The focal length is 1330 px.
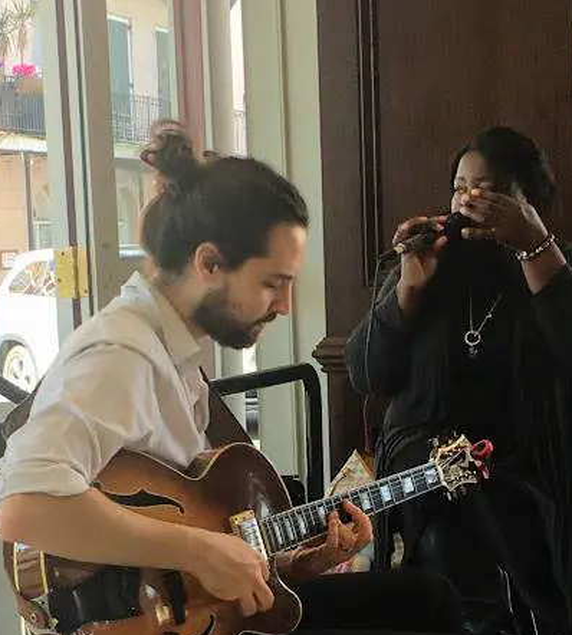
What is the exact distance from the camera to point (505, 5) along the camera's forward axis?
2986 millimetres

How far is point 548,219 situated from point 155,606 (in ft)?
5.44

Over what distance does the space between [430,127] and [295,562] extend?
4.75 feet

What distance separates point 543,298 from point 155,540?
1.16m

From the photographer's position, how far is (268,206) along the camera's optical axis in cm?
172

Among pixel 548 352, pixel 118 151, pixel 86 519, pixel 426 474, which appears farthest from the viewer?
pixel 118 151

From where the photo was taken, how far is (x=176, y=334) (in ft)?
5.59

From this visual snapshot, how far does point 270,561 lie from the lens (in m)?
1.80

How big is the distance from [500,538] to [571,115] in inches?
39.0

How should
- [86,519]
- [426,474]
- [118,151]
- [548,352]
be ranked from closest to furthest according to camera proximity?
[86,519], [426,474], [548,352], [118,151]

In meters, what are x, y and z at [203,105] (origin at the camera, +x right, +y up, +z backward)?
(-0.22, 0.55, -3.46)

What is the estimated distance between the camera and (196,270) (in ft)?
5.66

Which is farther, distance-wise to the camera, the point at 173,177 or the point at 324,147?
the point at 324,147

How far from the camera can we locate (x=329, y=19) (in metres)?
3.14

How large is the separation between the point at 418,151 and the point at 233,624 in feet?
5.45

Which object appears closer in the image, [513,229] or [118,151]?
[513,229]

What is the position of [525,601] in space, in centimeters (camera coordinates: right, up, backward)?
(46, -54, -254)

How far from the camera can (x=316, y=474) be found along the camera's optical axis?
3.13 metres

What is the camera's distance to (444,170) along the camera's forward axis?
3.06 metres

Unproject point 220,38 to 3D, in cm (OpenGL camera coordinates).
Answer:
(-17, 73, -347)

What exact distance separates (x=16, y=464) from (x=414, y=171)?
1.78 meters

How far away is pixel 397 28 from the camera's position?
3.07 m

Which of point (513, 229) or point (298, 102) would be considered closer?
point (513, 229)
